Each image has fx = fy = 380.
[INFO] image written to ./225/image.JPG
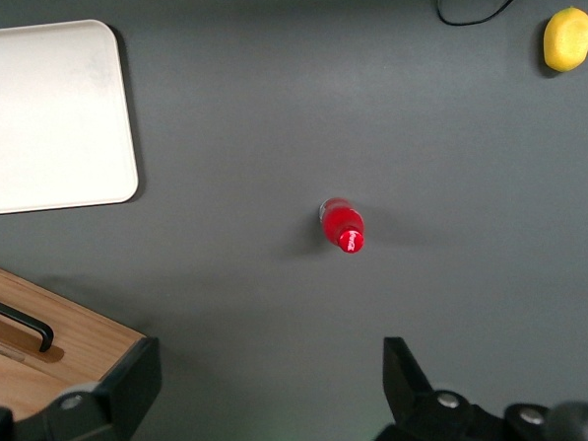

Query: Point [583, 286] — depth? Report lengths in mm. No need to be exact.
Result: 625
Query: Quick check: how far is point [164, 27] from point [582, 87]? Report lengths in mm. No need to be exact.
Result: 629
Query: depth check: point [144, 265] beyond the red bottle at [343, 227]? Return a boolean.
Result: true
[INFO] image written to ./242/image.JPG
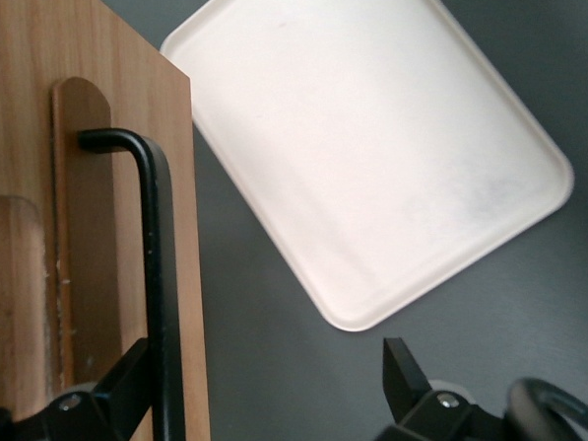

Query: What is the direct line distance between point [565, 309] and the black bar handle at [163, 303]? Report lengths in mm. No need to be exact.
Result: 372
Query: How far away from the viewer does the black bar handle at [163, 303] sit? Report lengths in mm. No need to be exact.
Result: 136
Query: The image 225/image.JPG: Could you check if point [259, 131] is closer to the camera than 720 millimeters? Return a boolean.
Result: true
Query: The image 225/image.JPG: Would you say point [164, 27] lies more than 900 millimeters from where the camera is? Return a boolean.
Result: false
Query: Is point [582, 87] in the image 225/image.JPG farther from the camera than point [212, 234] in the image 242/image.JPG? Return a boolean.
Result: true
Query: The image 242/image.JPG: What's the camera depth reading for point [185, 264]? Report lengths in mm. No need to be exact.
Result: 224
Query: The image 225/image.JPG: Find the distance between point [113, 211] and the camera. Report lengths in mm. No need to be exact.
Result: 596
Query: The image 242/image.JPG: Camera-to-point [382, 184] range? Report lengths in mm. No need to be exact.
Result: 382
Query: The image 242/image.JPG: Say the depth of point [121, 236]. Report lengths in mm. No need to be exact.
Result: 169
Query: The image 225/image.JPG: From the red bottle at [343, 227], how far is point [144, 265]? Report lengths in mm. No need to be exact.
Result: 347
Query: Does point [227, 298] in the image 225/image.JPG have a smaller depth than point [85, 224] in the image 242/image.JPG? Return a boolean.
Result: false
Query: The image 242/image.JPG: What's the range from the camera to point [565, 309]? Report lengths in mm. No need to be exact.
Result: 352
